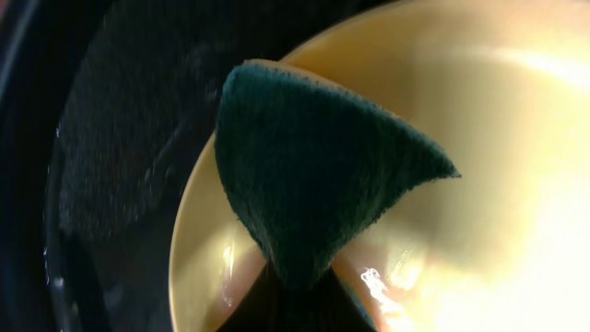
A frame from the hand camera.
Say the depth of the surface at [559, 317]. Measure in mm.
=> approximately 103 millimetres
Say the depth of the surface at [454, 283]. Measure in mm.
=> approximately 112 millimetres
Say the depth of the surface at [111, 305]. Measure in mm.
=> approximately 132 millimetres
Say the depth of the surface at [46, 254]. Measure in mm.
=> approximately 133 millimetres
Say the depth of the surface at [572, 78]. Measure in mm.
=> approximately 94 millimetres
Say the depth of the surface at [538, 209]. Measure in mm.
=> approximately 102 millimetres
